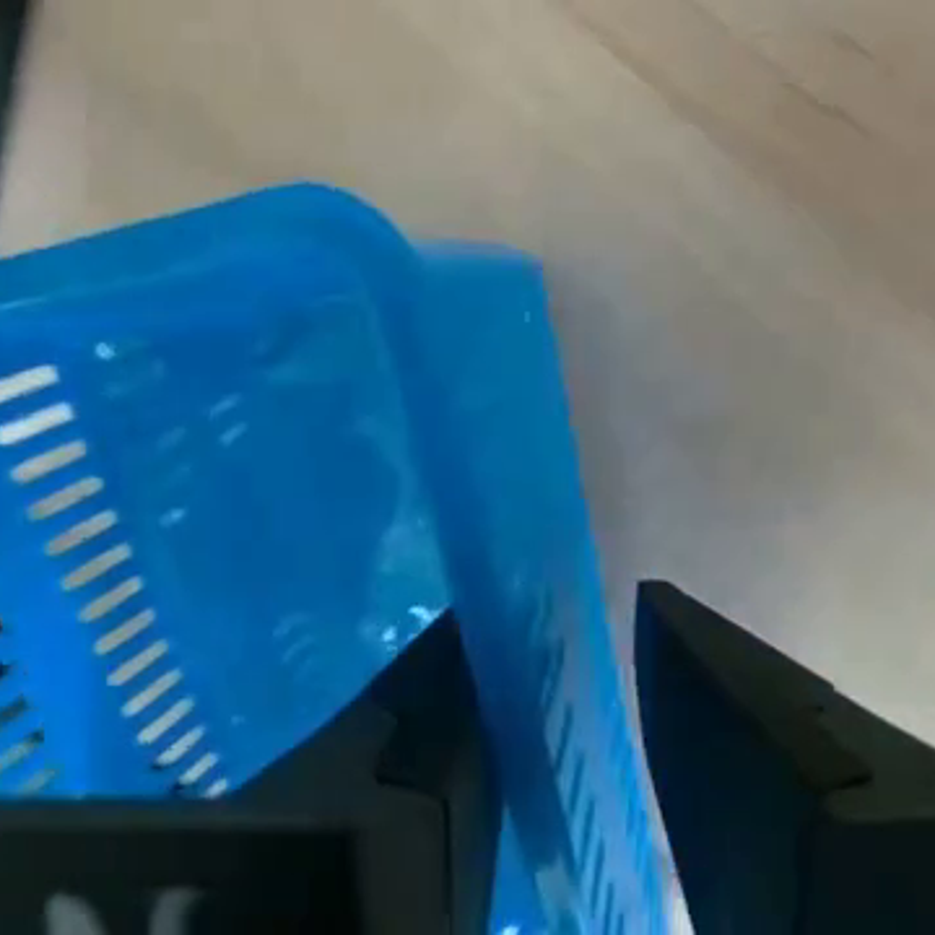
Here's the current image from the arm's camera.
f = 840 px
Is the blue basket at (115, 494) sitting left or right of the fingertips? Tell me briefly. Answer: Left, no doubt.
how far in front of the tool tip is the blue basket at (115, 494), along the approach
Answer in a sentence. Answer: That'd be 3.9 centimeters.
